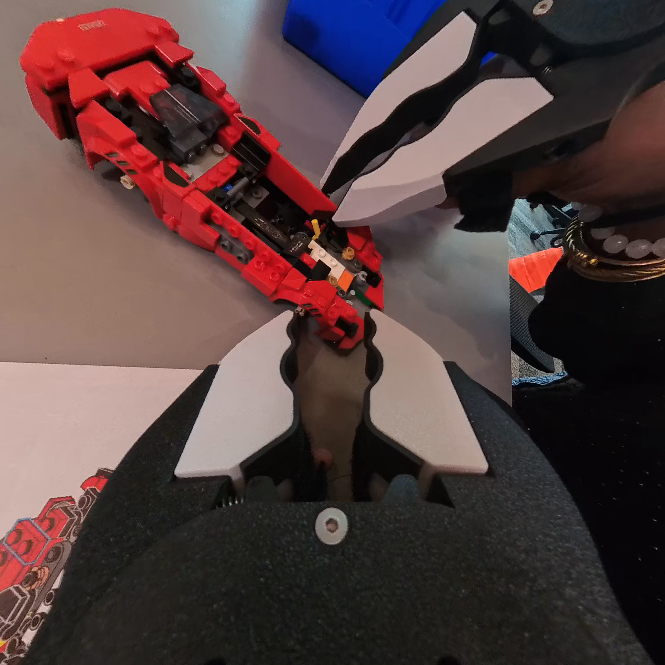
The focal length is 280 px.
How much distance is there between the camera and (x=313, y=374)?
145mm

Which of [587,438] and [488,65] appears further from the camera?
[587,438]

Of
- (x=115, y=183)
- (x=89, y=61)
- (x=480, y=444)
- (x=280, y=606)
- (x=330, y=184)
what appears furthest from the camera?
(x=330, y=184)

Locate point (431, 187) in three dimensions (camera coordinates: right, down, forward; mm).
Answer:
(41, -60, 115)

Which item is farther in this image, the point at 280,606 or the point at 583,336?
the point at 583,336

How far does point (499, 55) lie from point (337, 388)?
177mm

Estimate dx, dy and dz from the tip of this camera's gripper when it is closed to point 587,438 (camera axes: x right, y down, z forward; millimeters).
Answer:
(186, 86, 59)

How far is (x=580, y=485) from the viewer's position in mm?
188

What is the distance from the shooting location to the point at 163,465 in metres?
0.064

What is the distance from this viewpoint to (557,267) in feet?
0.756

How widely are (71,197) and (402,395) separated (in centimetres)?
14.7

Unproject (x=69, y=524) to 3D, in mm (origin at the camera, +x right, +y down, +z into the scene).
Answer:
(-81, 59, 86)

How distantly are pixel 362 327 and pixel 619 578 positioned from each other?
0.199 m

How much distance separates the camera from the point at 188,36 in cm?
16.4

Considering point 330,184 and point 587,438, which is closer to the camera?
point 330,184

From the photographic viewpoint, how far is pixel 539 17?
10.1 centimetres

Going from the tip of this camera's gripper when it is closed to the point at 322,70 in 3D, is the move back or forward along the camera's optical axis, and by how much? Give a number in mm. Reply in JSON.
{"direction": "forward", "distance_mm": 80}

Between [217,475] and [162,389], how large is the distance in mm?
63

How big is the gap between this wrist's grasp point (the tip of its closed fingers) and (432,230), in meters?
0.152

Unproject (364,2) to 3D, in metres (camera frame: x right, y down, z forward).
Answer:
(0.021, -0.219, 0.185)

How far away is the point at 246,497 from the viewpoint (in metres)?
0.058

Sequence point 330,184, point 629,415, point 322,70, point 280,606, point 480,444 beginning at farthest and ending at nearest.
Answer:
point 322,70 > point 629,415 > point 330,184 > point 480,444 > point 280,606

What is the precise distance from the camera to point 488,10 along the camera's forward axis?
0.114 metres

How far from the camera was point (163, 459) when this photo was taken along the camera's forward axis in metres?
0.065

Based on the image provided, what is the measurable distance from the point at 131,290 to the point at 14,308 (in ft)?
0.109

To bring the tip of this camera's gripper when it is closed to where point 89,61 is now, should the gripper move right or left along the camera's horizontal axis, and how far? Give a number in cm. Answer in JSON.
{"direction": "left", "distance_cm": 8.5}

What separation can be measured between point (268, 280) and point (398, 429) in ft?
0.280
